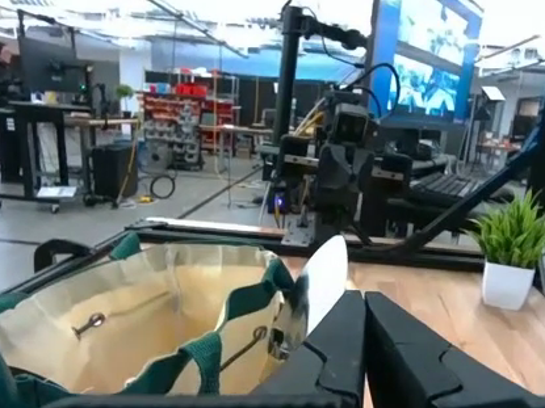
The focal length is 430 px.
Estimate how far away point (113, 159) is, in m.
3.368
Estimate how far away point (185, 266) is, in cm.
30.8
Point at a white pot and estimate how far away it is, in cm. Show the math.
Location: (507, 281)
Opposite edges: (482, 283), (528, 290)
Apparent size = √((528 − 482)² + (290 − 283)²) = 47 px
True size ≈ 5.2 cm
Distance = focal length × true size ÷ apparent size = 430 × 5.2 ÷ 47 = 47.6 cm
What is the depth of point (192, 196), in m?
3.590
